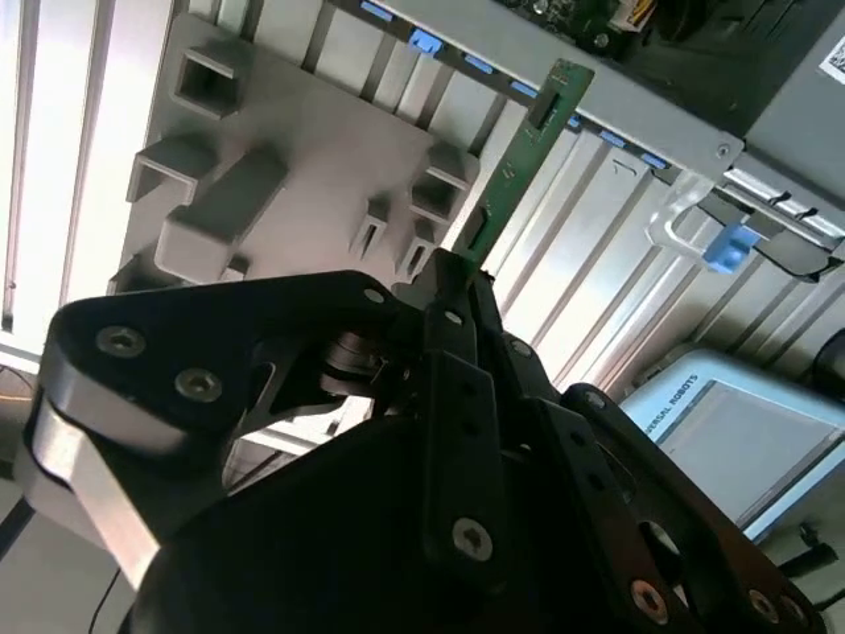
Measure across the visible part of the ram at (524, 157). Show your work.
True size ≈ 6.2 cm
Endpoints: (468, 259), (578, 63)
Size in pixels = √((578 − 468)² + (259 − 63)²) = 225 px
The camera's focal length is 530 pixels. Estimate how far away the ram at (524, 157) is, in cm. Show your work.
Depth = focal length × true size / size in pixels = 530 × 6.2 / 225 = 14.6 cm
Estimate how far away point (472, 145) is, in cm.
35.1
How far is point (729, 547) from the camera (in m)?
0.090
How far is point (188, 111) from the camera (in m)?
0.330
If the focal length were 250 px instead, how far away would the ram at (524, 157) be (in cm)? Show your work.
Depth = focal length × true size / size in pixels = 250 × 6.2 / 225 = 6.9 cm
